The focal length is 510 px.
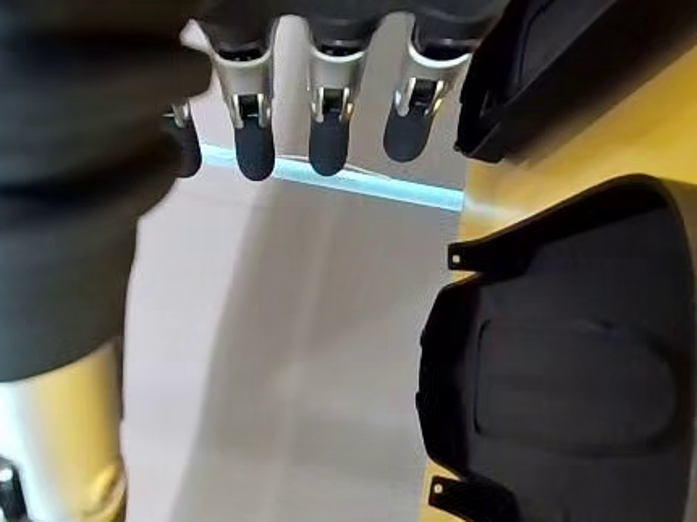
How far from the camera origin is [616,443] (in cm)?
20.4

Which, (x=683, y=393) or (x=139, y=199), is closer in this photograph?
(x=139, y=199)

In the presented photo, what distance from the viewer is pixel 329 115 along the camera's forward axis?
166mm

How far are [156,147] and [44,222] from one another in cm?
1.5

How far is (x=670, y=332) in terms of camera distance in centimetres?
18.9

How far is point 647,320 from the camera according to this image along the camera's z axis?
201mm

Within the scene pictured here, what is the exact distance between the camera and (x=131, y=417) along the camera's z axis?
0.650 meters

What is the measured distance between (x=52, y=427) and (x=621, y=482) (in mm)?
200

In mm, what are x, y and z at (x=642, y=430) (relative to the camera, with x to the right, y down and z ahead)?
(105, 61, 193)

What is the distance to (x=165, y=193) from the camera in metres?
0.062

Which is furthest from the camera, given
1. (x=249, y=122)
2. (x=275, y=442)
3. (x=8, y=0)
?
(x=275, y=442)

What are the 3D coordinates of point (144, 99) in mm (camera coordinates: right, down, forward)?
(-21, -17, 52)

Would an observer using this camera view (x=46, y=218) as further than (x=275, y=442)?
No

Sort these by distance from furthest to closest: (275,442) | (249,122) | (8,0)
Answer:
(275,442)
(249,122)
(8,0)

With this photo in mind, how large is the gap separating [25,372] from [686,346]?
0.642ft

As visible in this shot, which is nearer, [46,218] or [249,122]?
[46,218]

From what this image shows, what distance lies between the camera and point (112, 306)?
64 mm

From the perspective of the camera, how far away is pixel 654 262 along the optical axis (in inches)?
7.93

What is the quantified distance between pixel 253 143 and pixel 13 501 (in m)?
0.130

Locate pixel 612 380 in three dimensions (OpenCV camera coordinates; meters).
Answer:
(0.105, 0.048, 0.215)

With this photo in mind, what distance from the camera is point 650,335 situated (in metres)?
0.198
